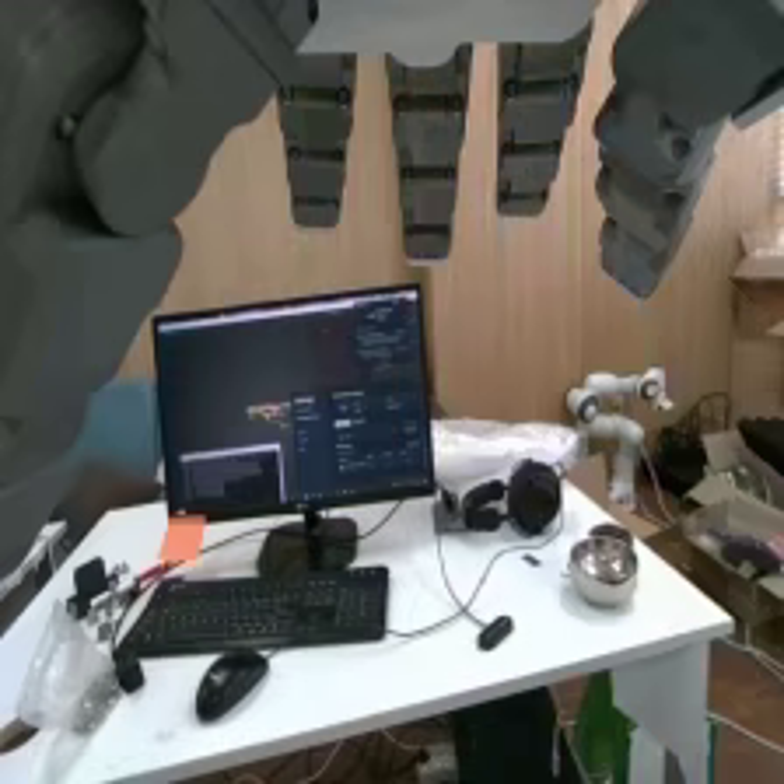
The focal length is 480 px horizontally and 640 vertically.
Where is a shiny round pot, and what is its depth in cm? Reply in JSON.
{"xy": [603, 565], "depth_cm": 78.6}
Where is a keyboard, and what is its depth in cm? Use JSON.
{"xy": [264, 610], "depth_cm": 81.2}
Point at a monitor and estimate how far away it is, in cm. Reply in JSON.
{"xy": [295, 411], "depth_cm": 95.3}
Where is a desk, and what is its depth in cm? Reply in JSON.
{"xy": [523, 621], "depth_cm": 76.1}
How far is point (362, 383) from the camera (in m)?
0.957
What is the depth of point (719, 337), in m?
2.955
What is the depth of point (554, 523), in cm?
100.5
